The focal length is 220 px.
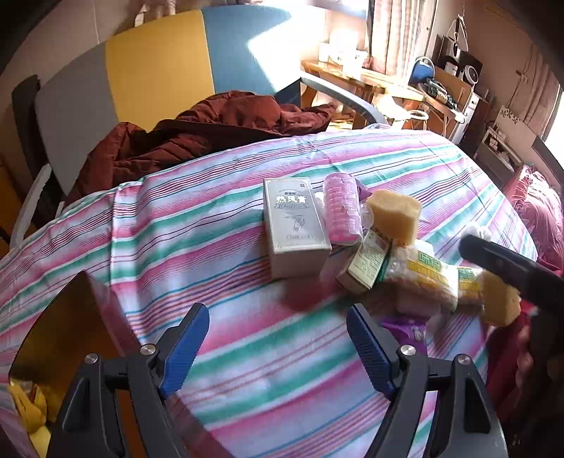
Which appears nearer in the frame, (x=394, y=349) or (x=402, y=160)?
(x=394, y=349)

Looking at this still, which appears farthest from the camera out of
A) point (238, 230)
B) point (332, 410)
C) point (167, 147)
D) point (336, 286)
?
point (167, 147)

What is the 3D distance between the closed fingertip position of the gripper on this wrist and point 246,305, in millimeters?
80

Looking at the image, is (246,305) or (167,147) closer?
(246,305)

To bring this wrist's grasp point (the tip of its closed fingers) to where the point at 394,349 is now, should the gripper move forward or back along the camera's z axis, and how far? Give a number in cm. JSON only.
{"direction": "back", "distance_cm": 5.9}

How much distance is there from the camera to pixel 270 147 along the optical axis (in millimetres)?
350

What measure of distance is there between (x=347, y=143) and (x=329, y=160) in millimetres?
81

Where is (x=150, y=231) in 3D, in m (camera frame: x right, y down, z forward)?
(-0.162, -0.019, 0.243)

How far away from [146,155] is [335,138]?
384 millimetres

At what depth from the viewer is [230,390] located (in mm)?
155

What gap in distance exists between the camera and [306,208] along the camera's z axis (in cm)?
20.8

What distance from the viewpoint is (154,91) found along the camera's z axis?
53.3cm

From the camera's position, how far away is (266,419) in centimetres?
14.2

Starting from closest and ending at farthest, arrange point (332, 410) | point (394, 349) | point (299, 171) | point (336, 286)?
1. point (394, 349)
2. point (332, 410)
3. point (336, 286)
4. point (299, 171)

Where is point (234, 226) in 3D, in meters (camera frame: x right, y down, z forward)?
(-0.050, -0.023, 0.252)

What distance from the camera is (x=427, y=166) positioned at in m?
0.366

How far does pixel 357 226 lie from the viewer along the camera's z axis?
189 millimetres

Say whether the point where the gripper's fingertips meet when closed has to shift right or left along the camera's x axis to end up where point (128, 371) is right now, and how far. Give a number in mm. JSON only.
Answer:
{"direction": "left", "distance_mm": 55}

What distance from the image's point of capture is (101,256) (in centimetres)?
22.0

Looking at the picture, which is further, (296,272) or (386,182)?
(386,182)

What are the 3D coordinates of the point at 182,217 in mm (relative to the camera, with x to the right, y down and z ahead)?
(-121, -38, 259)

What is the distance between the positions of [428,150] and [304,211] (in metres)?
0.459

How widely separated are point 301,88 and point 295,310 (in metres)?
0.963

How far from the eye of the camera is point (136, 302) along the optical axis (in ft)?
0.661

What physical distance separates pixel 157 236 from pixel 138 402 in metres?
0.228

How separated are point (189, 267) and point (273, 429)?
18.2cm

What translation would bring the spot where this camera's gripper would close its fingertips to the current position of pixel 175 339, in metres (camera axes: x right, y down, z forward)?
(-0.043, 0.005, -0.052)
